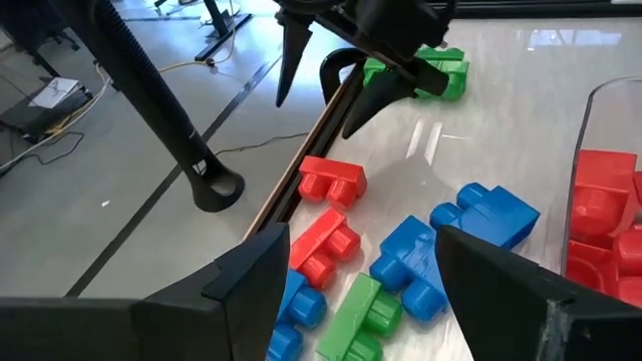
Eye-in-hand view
Question: Quick question, how long is the red block at (333, 181)?
Answer: 6.2 centimetres.

Question: Could you tell me the width of the red block at (333, 181)?
Answer: 4.0 centimetres.

Question: Judging from the image, how far is the green block at (368, 314) from the red block at (333, 181)?
Answer: 12.9 centimetres.

Question: Which has the lower depth value, the red block at (333, 181) or the blue brick at (302, 309)?
Answer: The blue brick.

